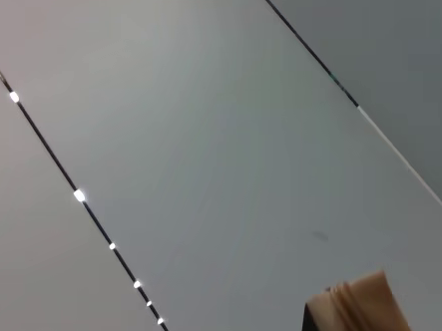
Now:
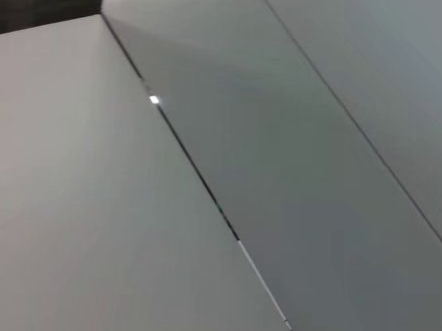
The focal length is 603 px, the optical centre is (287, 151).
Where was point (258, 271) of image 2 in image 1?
[385, 135]
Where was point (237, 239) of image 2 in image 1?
[356, 105]
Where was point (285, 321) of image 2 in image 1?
[425, 184]
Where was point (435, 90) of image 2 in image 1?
out of view
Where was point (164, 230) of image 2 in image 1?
[275, 108]
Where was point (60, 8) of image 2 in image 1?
out of view
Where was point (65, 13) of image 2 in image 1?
out of view
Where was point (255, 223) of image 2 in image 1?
[373, 83]
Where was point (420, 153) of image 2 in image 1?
out of view
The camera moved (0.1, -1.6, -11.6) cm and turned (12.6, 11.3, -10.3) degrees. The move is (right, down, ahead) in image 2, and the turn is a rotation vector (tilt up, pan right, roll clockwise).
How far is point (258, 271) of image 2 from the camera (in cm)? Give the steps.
Match in image 1: (385, 135)
Lens distortion: small
Without the rotation = (385, 135) rotated by (-12.6, -11.3, 10.3) degrees = (255, 276)
Shift in y = 276 − 271 = 5 px, too small to triangulate
Depth ≈ 102.7 cm
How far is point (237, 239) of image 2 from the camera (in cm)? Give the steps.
Match in image 1: (356, 105)
Lens distortion: small
Without the rotation = (356, 105) rotated by (-12.6, -11.3, 10.3) degrees = (232, 240)
Shift in x = 232 − 237 = -5 px, too small to triangulate
Depth ≈ 105.4 cm
